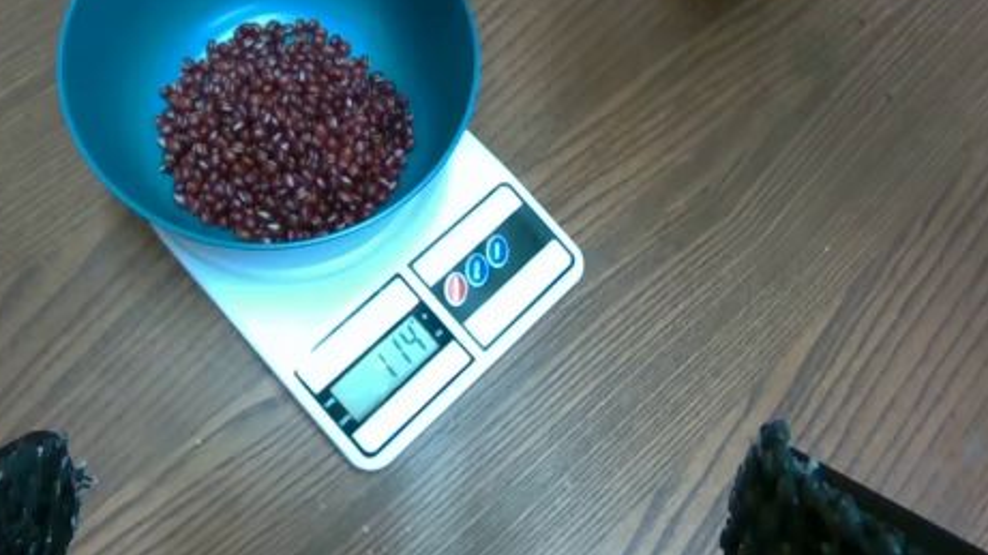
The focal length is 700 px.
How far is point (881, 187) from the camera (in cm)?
39.7
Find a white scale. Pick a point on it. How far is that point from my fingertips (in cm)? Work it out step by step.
Where the fingertips would meet: pixel (410, 473), depth: about 9.5 cm
White scale: pixel (378, 313), depth: about 32.9 cm
Ahead = object depth - fingertip depth = 32.9 - 9.5 = 23.4 cm
Right of the fingertips: about -1.7 cm
Down from the fingertips: about 0.7 cm
Distance = sqrt(ahead^2 + right^2 + down^2) = sqrt(23.4^2 + (-1.7)^2 + 0.7^2) = 23.5 cm
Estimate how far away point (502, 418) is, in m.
0.339
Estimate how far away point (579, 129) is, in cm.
39.3
